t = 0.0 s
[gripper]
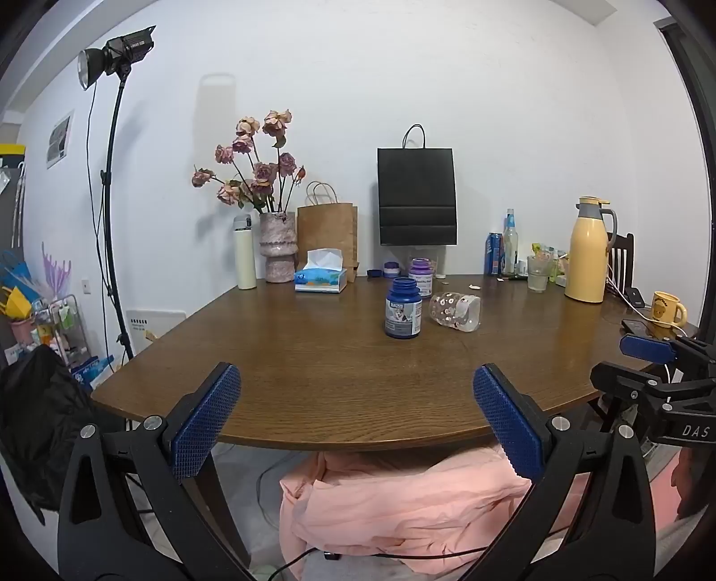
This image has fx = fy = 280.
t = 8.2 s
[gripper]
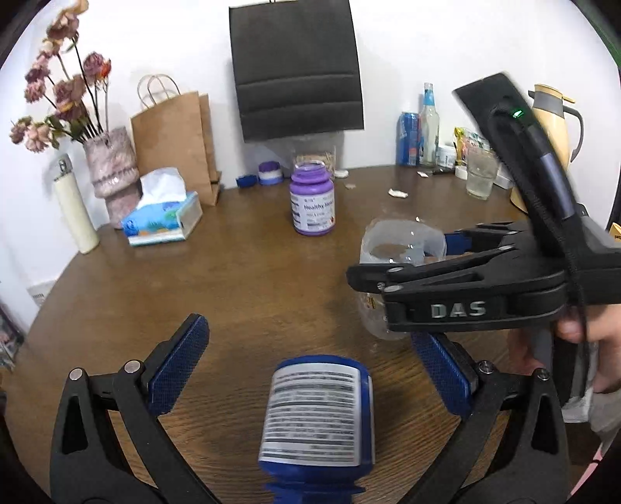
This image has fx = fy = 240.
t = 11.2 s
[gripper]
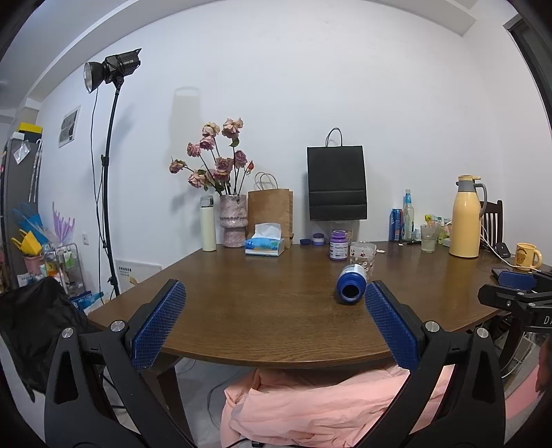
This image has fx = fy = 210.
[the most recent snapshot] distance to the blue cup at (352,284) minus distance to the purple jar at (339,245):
-30.9 centimeters
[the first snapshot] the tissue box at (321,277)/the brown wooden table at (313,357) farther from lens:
the tissue box
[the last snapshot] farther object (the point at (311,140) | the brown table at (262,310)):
the point at (311,140)
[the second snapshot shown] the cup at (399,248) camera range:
17.3 centimeters
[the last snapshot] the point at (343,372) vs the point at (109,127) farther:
the point at (109,127)
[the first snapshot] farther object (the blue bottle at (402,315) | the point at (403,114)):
the point at (403,114)
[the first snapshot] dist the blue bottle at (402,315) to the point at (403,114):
80.7 centimeters
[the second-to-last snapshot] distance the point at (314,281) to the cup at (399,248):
12.2 centimeters
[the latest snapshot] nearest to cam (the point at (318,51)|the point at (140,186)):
the point at (318,51)
